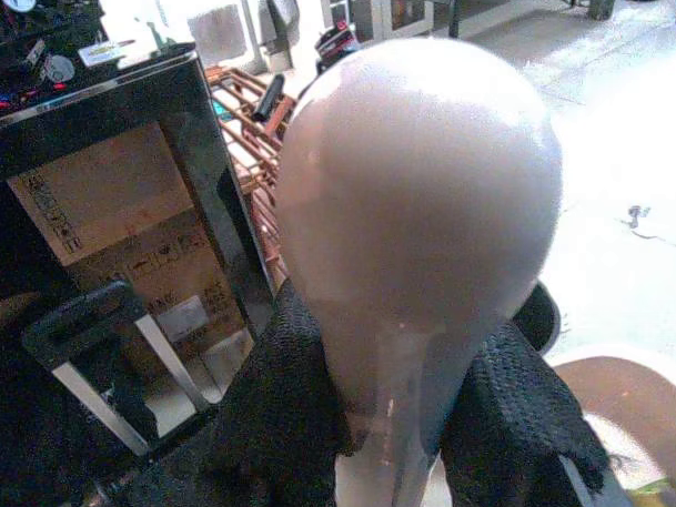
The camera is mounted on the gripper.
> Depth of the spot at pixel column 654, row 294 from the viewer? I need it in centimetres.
101.8 cm.
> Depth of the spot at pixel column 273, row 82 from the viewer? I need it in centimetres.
96.6 cm.
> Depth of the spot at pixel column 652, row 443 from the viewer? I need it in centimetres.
46.6 cm.
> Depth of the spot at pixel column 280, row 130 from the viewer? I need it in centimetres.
89.2 cm.
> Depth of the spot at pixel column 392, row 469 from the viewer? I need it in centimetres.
7.6 cm.
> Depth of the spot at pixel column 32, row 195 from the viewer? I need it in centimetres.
63.7 cm.
